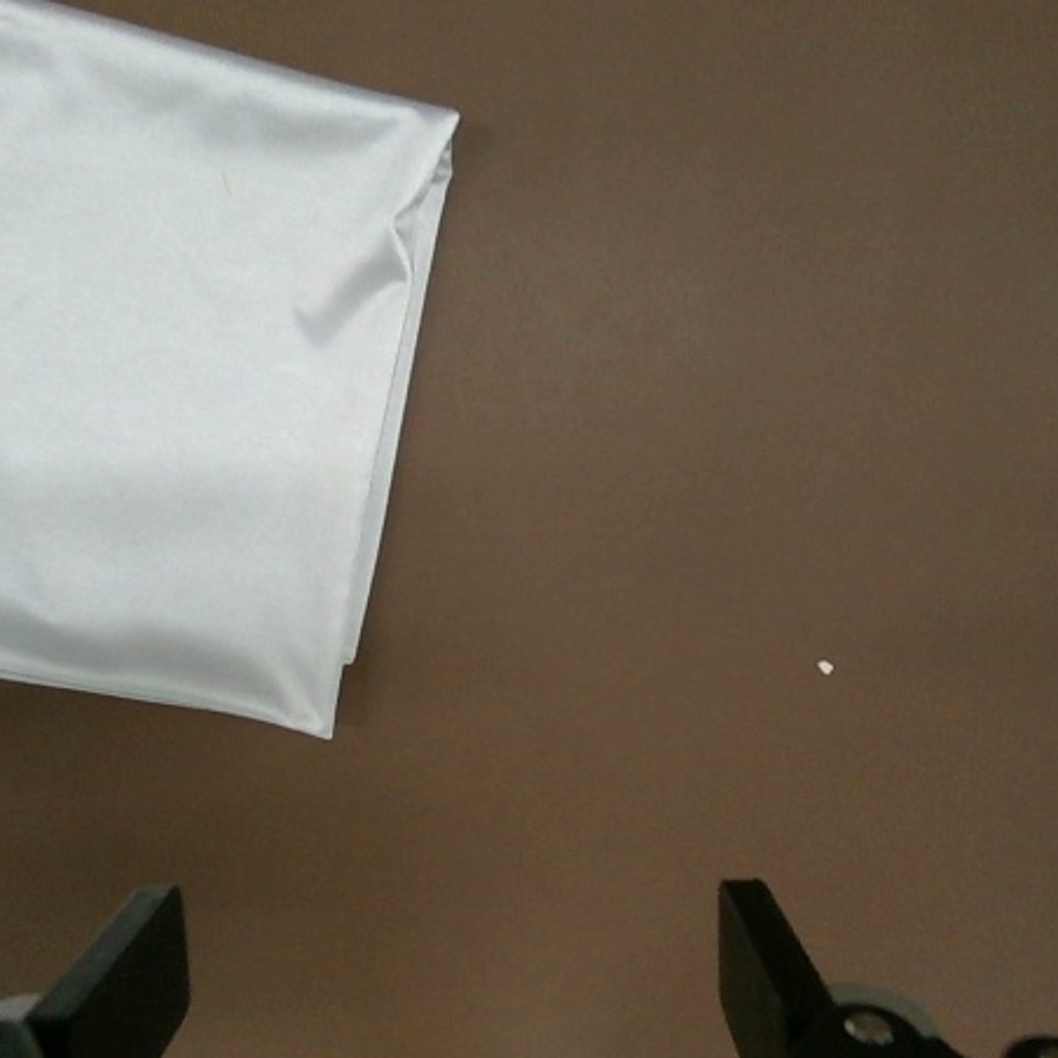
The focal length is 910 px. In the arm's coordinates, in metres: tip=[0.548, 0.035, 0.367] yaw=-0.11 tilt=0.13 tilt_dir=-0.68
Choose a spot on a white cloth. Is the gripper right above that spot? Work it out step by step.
White cloth: at (66, 354)
Going straight down, the gripper lands at: (420, 552)
Error right in the picture ≈ -0.183 m
Error up in the picture ≈ 0.113 m
Picture right, in the arm's axes = (cos(yaw), sin(yaw)) = (cos(-0.11), sin(-0.11)) = (0.994, -0.110)
Picture up, in the arm's axes = (-sin(yaw), cos(yaw)) = (0.110, 0.994)
Move = error right × picture right + error up × picture up = -0.183 × (0.994, -0.110) + 0.113 × (0.110, 0.994) = (-0.169, 0.132) m
Goal = tip + move = (0.548, 0.035) + (-0.169, 0.132) = (0.379, 0.167) m
Length of the move = √((-0.169)² + 0.132²) = 0.214 m
Lined up (within 0.02 m)? 0.214 ≥ 0.02, so no
